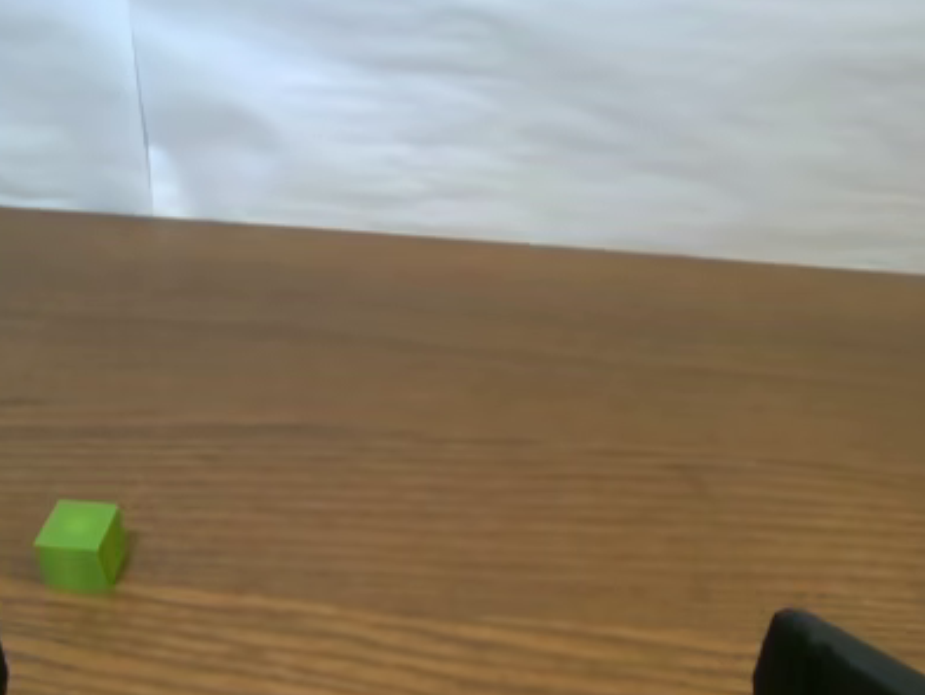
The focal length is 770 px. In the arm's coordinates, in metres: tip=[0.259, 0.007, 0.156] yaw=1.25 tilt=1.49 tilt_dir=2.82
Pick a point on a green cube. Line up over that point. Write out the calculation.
Green cube: pixel (81, 547)
Spot straight below the gripper: below the picture
Error right in the picture ~ -0.117 m
Error up in the picture ~ 0.161 m
Picture right, in the arm's axes = (cos(yaw), sin(yaw)) = (cos(1.25), sin(1.25)) = (0.315, 0.949)
Picture up, in the arm's axes = (-sin(yaw), cos(yaw)) = (-0.949, 0.315)
Move = error right * picture right + error up * picture up = -0.117 * (0.315, 0.949) + 0.161 * (-0.949, 0.315) = (-0.190, -0.060) m
Goal = tip + move = (0.259, 0.007) + (-0.190, -0.060) = (0.069, -0.053) m
Length of the move = sqrt((-0.190)**2 + (-0.060)**2) = 0.199 m
Lined up already (within 0.02 m)? 0.199 >= 0.02, so no
